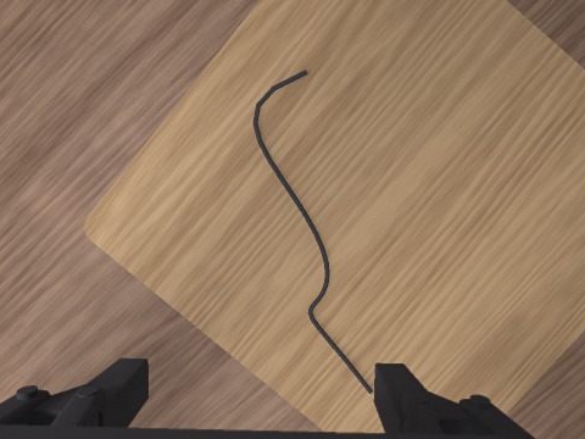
Need depth of the spot at (584, 173) from the camera. Use a full sentence.
Answer:
The camera sees the spot at (584, 173) at a depth of 40.6 cm.
Give me the depth of the spot at (451, 306). Use a full sentence.
Answer:
From the lens, the spot at (451, 306) is about 41.7 cm away.
What distance is there between the spot at (349, 421) and the spot at (369, 254)? Use a full sentence.
Answer:
The distance separating the spot at (349, 421) and the spot at (369, 254) is roughly 17.2 cm.
How far is the spot at (77, 193) from where the picture was taken? Use a full sentence.
Answer:
The camera is separated from the spot at (77, 193) by 41.3 cm.
